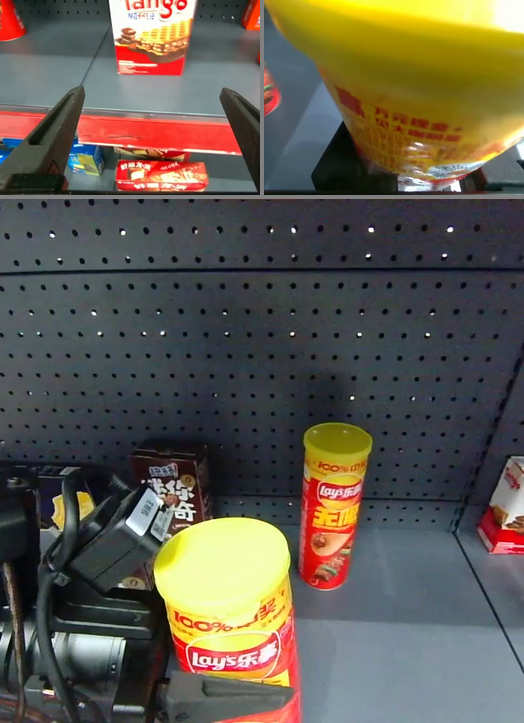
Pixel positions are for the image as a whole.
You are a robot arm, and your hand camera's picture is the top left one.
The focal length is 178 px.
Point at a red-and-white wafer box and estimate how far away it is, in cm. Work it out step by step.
Location: (151, 35)
Opposite edges: (114, 37), (189, 37)
Size in the image = 189 − 114 = 75 px
Actual size ≈ 9.3 cm
Distance = focal length × actual size ÷ size in the image = 178 × 9.3 ÷ 75 = 22.1 cm
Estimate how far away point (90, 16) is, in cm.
42.4
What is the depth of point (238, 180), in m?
0.516
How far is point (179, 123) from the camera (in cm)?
21.0
